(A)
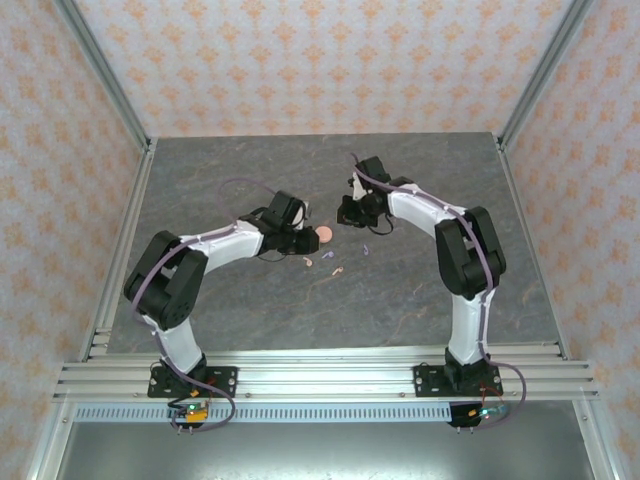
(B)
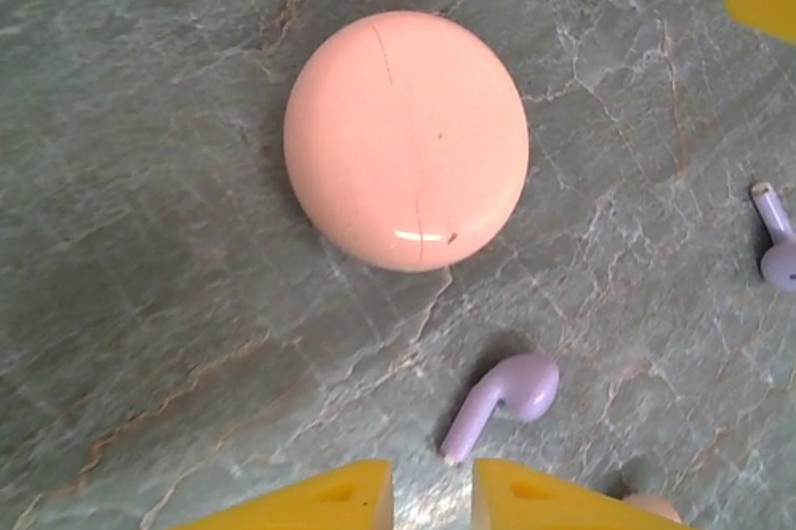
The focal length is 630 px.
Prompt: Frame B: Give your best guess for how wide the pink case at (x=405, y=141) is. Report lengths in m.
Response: 0.047

